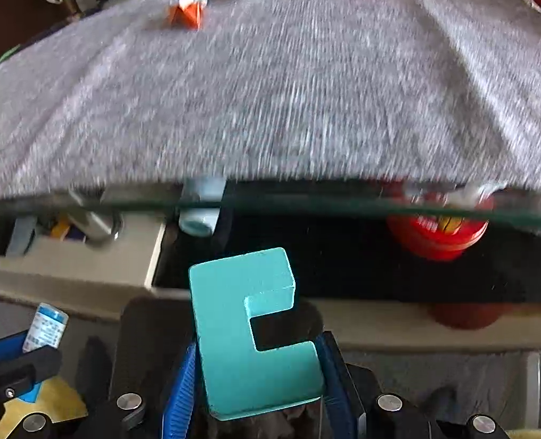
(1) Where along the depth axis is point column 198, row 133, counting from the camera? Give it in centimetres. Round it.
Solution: 17 cm
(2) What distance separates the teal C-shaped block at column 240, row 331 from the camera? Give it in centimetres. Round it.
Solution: 11 cm
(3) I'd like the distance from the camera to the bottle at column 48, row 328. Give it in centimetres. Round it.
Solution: 14 cm
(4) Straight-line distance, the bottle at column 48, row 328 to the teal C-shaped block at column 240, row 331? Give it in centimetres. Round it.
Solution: 11 cm
